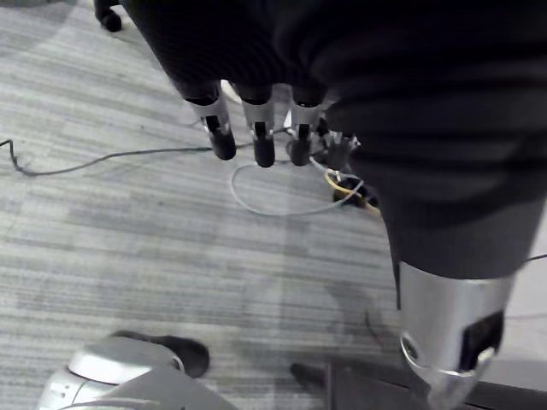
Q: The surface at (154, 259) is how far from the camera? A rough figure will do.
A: 57 cm
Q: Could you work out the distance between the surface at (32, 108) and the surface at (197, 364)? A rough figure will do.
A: 71 cm
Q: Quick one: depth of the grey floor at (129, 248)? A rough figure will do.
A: 57 cm
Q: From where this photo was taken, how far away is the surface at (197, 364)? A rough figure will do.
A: 51 cm
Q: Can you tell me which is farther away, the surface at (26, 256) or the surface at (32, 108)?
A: The surface at (32, 108)
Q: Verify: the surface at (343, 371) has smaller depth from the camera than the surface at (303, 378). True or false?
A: True
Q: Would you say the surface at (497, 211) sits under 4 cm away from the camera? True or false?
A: False
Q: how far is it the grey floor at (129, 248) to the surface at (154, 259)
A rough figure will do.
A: 6 cm
